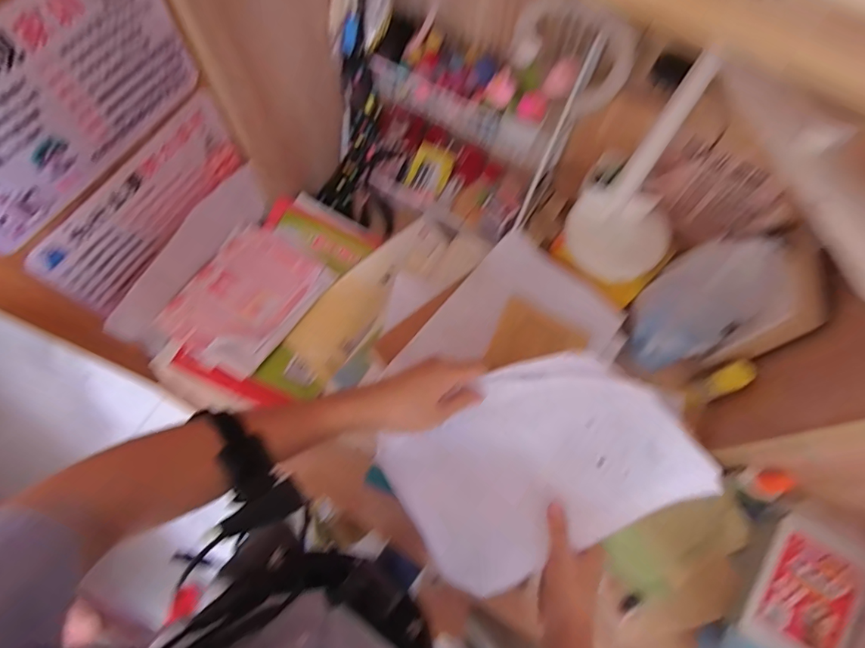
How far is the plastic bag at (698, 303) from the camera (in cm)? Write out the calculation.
Edges: (627, 342), (788, 261)
Real span ≈ 22.4 cm
Span in pixels = √((788 - 627)² + (342 - 261)²) = 180 px
Focal length ≈ 480 px
Distance from the camera = focal length × real span / span in pixels = 480 × 22.4 / 180 = 59.7 cm
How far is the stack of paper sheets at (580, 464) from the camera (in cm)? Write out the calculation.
Edges: (413, 524), (668, 405)
Real span ≈ 26.6 cm
Span in pixels = √((668 - 413)² + (524 - 405)²) = 281 px
Distance from the camera = focal length × real span / span in pixels = 480 × 26.6 / 281 = 45.4 cm
